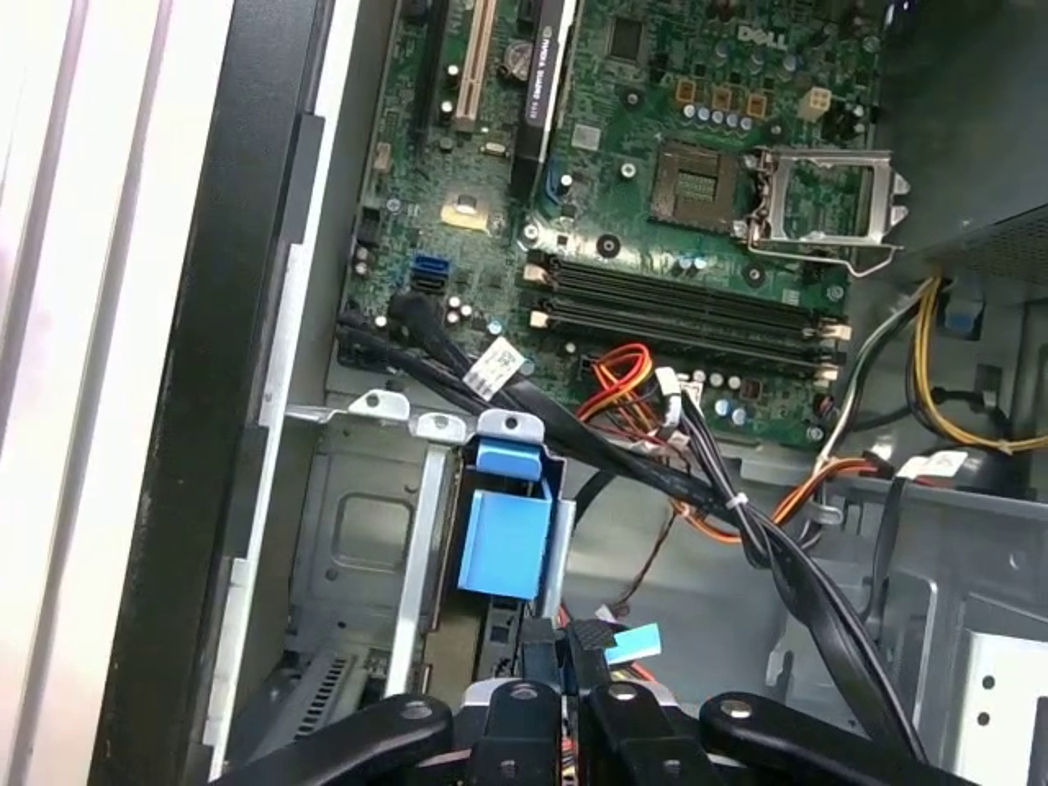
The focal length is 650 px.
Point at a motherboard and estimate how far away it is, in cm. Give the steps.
Location: (565, 187)
Opposite edges: (372, 147), (865, 232)
Apparent size = sqrt((865 - 372)**2 + (232 - 147)**2) = 500 px
Real size ~ 24.3 cm
Distance = focal length * real size / apparent size = 650 * 24.3 / 500 = 31.6 cm
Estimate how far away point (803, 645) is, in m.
0.275
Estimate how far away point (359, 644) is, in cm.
31.3
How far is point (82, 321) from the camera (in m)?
0.312
